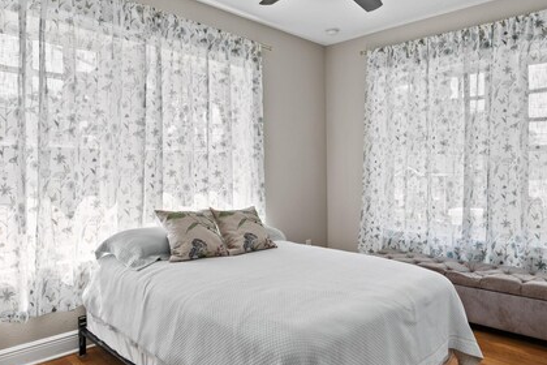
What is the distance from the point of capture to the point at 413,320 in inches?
79.4

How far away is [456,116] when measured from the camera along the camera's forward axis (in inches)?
149

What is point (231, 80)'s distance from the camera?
3.84 m

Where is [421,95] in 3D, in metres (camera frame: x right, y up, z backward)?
(1.48, 0.87, -4.02)

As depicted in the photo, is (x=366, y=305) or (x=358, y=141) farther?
(x=358, y=141)

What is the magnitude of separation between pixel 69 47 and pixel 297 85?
2.48 metres

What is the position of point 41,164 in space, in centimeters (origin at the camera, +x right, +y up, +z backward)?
(-153, 12, -269)

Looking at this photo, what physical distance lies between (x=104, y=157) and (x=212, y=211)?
0.90 m

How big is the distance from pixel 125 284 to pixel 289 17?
2954 mm

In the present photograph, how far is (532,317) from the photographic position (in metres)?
2.98

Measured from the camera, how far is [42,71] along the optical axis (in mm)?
2697

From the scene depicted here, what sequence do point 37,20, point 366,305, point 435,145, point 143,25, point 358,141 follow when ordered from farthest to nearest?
1. point 358,141
2. point 435,145
3. point 143,25
4. point 37,20
5. point 366,305

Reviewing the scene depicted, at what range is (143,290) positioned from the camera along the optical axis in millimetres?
2322

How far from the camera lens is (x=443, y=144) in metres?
3.87

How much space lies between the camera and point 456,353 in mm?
2375

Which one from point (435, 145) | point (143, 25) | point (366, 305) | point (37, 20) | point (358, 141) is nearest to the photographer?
point (366, 305)

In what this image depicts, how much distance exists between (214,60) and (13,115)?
1713 mm

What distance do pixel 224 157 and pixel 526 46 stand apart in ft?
9.11

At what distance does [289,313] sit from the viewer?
176 cm

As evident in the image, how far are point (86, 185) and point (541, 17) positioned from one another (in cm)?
382

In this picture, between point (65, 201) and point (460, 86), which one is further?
point (460, 86)

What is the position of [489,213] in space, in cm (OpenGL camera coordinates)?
(191, -27, -357)

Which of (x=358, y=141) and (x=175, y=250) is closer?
(x=175, y=250)
